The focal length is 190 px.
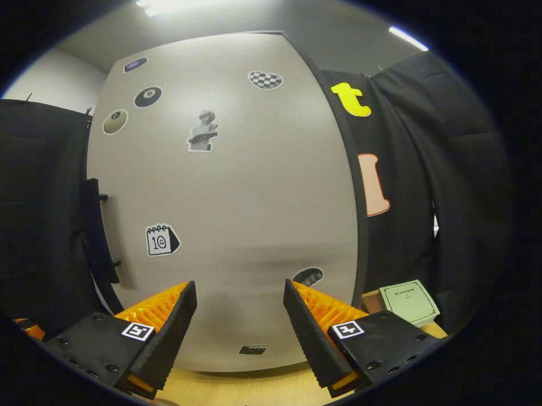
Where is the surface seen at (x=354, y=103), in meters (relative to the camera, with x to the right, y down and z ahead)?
(0.468, -0.587, 0.764)

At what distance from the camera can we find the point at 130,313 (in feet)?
0.204

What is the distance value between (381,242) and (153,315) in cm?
85.7

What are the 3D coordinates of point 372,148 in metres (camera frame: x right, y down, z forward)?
(0.490, -0.287, 0.737)

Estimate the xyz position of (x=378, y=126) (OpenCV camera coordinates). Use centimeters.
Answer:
(56.8, -43.5, 75.0)

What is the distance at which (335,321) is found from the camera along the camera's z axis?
0.077 metres

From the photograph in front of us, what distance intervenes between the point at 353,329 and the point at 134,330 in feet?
0.343

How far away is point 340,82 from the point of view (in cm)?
77.7

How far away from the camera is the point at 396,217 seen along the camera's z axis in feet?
2.310

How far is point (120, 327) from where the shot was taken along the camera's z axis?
0.142 feet

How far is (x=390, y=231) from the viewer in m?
0.701

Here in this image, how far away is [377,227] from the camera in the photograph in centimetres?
70.6

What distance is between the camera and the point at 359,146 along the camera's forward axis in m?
0.735

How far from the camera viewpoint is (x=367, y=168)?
725 mm
